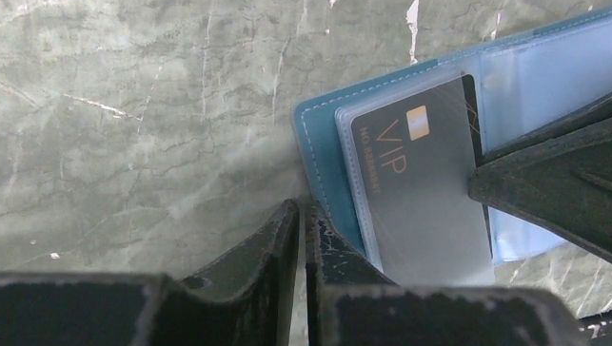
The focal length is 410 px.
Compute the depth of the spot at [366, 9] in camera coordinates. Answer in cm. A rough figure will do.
14cm
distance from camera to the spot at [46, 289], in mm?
34mm
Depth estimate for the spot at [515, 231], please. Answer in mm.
186mm
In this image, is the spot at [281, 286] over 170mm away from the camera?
no
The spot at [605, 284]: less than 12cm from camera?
no
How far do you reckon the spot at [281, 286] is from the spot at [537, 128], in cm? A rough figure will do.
13cm
